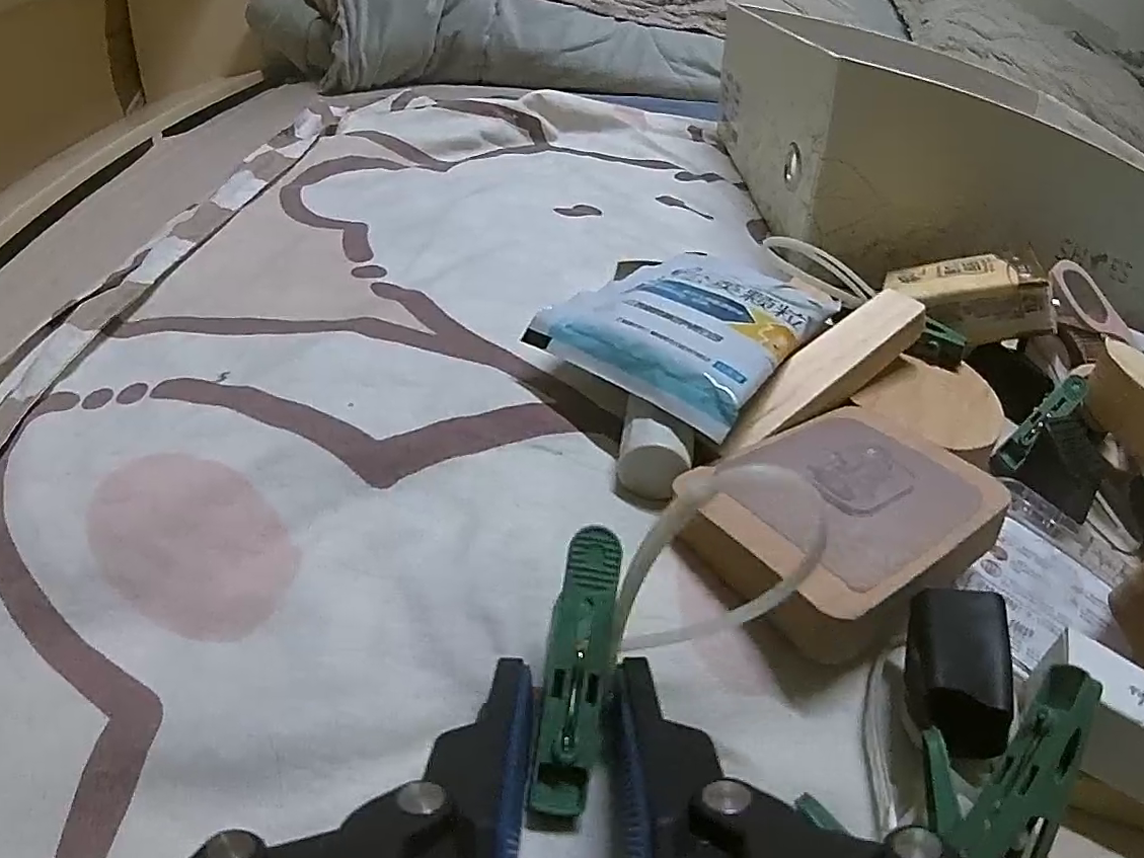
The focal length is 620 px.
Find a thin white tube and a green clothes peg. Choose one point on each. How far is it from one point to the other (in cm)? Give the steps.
Thin white tube: at (770, 603), depth ≈ 12.4 cm
Green clothes peg: at (576, 670), depth ≈ 11.2 cm
Difference across the image ≈ 4.2 cm
Depth difference = 12.4 - 11.2 = 1.2 cm
Total distance = √(difference across the image² + depth difference²) = √(4.2² + 1.2²) = 4.4 cm
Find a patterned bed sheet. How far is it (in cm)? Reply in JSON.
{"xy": [167, 395], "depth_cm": 15.9}
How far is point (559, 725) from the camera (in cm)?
10.6
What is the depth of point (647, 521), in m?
0.159
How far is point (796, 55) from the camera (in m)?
0.221
